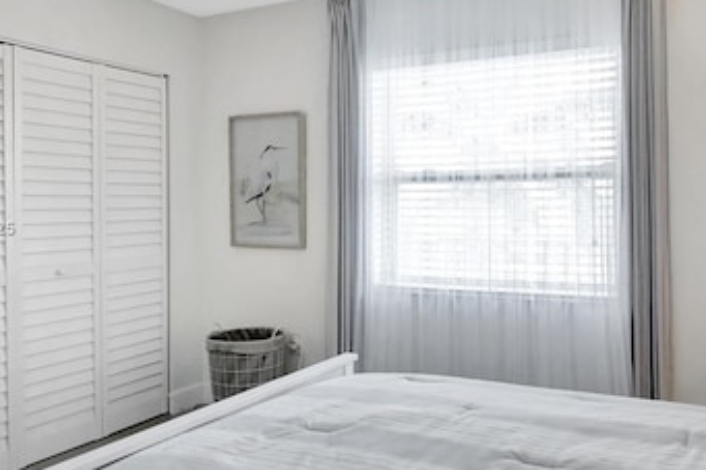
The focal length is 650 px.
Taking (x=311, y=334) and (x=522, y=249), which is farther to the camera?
(x=311, y=334)

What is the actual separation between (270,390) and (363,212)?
153 cm

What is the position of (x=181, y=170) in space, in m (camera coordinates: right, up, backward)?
(-1.05, 0.40, -4.17)

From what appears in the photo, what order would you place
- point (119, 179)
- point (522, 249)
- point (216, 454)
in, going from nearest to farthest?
point (216, 454) → point (522, 249) → point (119, 179)

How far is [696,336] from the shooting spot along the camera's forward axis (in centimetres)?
279

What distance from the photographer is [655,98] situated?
109 inches

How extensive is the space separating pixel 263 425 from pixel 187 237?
8.59 ft

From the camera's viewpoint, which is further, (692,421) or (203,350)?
(203,350)

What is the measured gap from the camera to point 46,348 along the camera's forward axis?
3.45 m

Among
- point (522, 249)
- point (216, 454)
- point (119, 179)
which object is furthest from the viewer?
point (119, 179)

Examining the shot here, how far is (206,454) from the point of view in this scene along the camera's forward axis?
1.60m

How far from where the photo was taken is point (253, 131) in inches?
159

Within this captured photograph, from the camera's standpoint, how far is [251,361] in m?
3.63

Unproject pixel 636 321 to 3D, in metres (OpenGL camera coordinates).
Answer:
(1.27, -0.39, -2.81)

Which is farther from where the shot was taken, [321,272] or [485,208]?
[321,272]

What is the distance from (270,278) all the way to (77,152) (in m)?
1.25

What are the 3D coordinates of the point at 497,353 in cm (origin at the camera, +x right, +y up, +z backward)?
(72, -58, -318)

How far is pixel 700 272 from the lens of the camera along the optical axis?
2.77 m

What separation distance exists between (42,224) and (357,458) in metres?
2.51

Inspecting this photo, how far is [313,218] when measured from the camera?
3849 mm

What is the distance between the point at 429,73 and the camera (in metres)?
3.34

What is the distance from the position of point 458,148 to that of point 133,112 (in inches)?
74.3

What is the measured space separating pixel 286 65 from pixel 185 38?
725 mm
